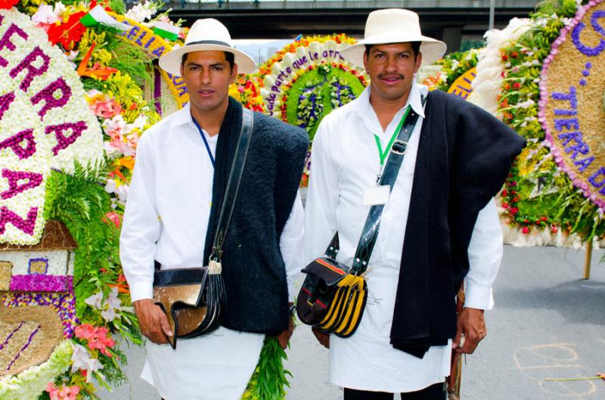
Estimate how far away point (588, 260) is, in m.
5.793
